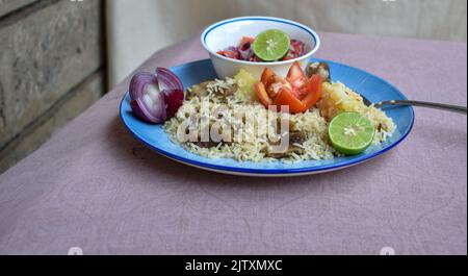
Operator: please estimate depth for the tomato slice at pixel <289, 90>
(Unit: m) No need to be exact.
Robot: Roughly 0.85 metres from the viewpoint.
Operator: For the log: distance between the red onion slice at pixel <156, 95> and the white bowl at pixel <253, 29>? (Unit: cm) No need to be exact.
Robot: They're about 19 centimetres apart.
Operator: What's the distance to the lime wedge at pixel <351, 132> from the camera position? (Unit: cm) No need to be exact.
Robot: 79 centimetres or so.
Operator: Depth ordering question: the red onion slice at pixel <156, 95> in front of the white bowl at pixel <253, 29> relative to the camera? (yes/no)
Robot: yes
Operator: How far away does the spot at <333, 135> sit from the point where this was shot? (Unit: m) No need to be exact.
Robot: The spot at <333, 135> sits about 0.79 metres away.
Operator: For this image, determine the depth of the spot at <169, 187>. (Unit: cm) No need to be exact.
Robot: Somewhere near 78 centimetres.
